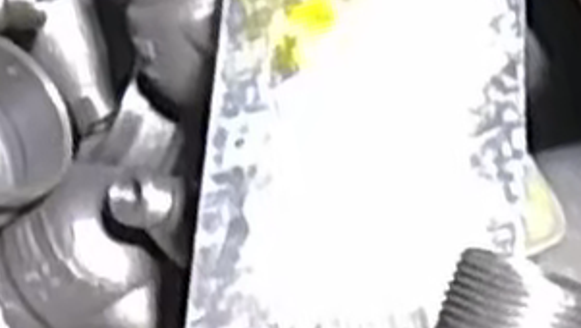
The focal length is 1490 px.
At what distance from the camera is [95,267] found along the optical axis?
0.647m

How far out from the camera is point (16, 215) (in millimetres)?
647

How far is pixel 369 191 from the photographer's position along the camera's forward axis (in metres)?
0.553

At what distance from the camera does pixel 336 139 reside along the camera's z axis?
56.5 cm

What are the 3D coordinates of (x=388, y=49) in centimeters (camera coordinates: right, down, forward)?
(3.8, -4.5, 58.4)

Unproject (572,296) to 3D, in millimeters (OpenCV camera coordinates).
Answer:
(48, 22, 251)

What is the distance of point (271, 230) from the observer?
54.5 cm

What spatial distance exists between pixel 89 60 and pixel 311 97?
0.646ft

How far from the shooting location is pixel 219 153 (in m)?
0.562

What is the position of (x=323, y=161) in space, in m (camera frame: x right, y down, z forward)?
(0.012, -0.001, 0.561)

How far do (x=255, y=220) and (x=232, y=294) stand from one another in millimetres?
31

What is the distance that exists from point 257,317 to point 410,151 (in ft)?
0.295

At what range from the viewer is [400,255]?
538 mm

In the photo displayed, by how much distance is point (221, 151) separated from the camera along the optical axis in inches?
22.09

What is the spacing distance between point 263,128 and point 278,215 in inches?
1.49

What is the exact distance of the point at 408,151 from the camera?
1.844 feet
